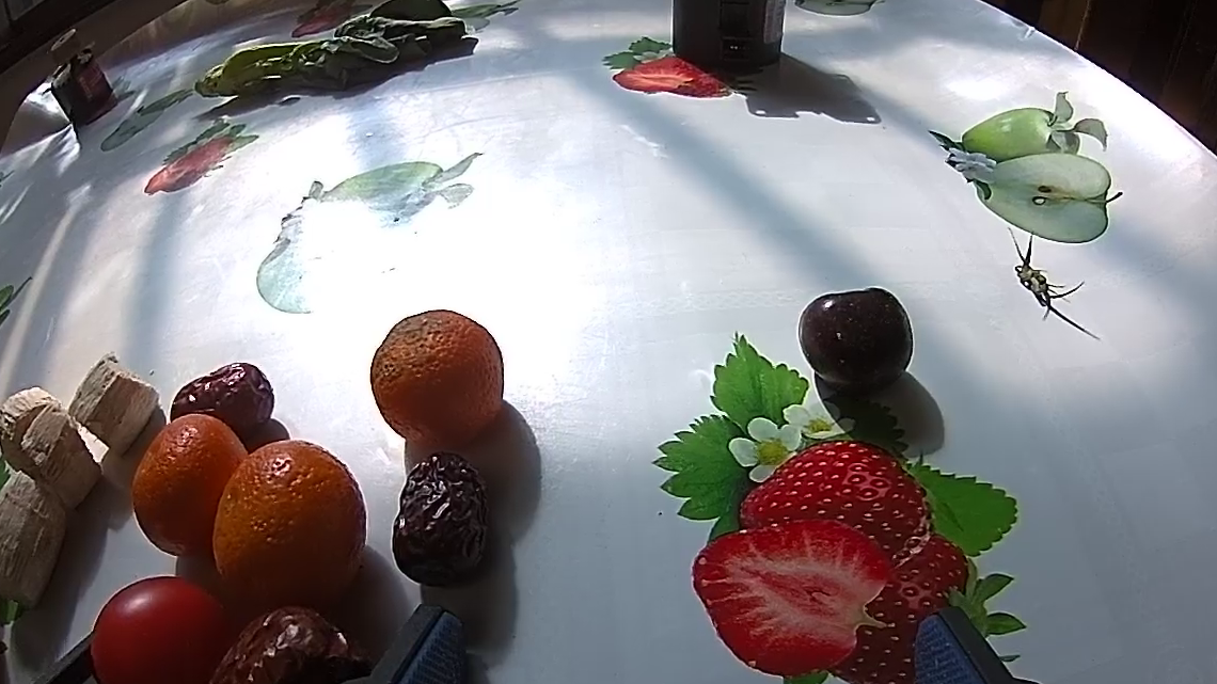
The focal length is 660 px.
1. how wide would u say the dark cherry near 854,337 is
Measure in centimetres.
Approximately 2.6 cm.
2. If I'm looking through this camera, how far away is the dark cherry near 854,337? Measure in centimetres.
Approximately 14.4 cm.
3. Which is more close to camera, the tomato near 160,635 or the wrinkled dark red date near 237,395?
The tomato.
